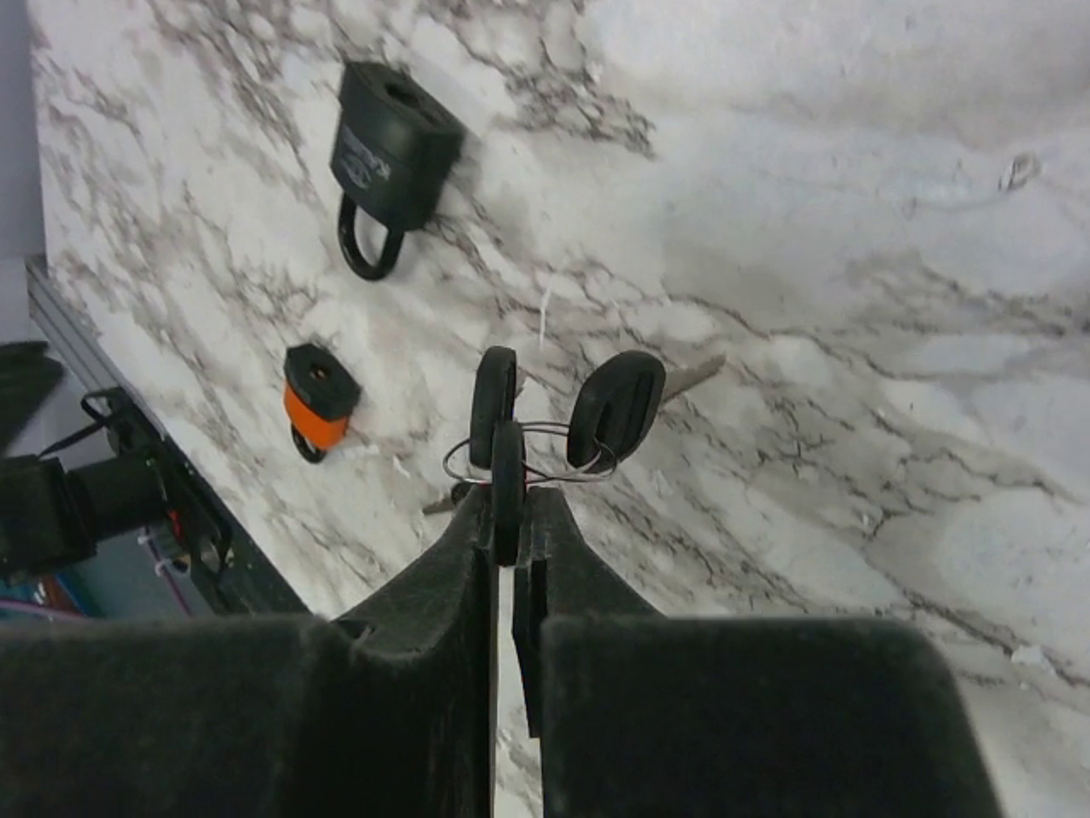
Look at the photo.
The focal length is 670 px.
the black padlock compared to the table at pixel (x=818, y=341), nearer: the table
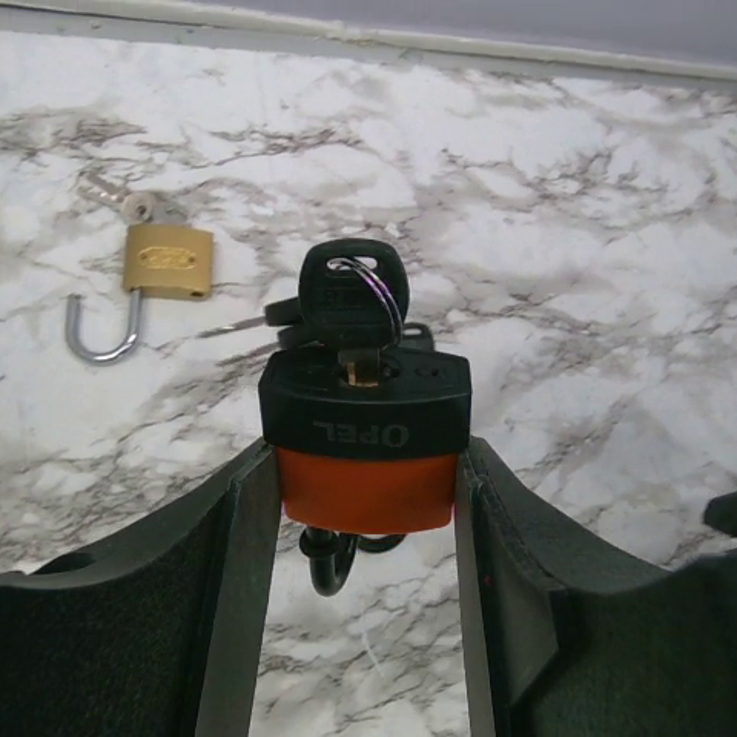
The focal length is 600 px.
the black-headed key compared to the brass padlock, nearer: the black-headed key
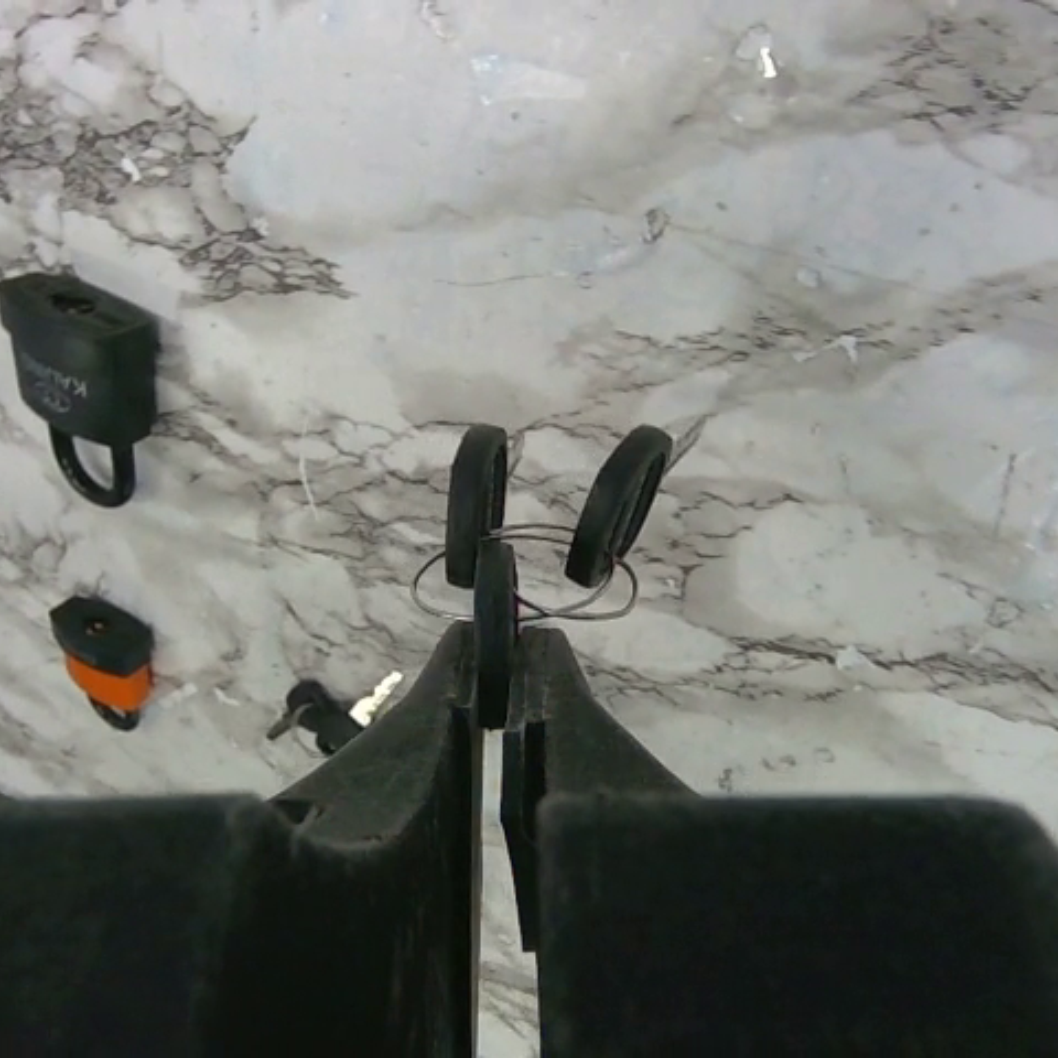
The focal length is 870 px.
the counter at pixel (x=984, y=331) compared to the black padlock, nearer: the counter
